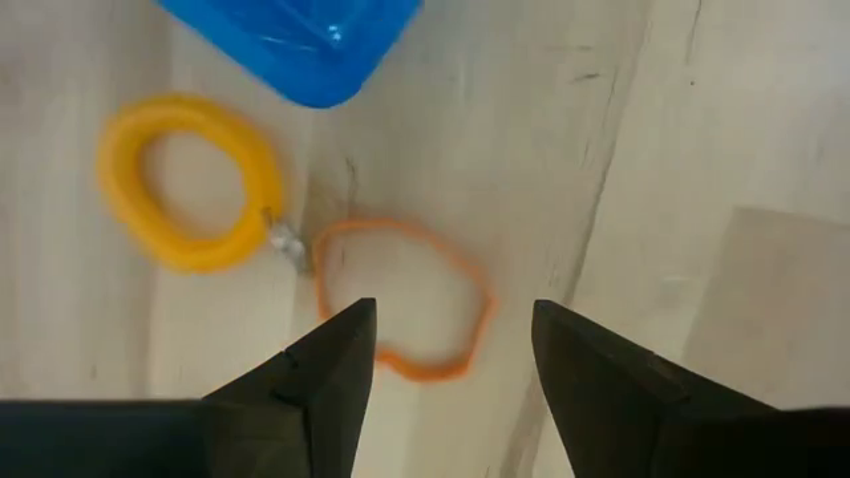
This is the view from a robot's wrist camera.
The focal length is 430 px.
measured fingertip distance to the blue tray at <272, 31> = 7 centimeters.
